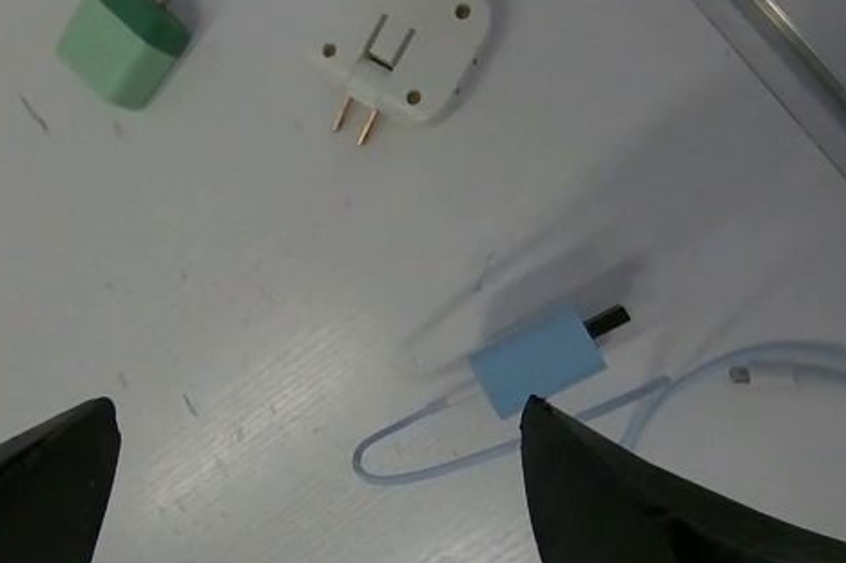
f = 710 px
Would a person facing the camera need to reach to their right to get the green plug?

yes

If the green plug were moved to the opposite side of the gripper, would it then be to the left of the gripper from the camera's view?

no

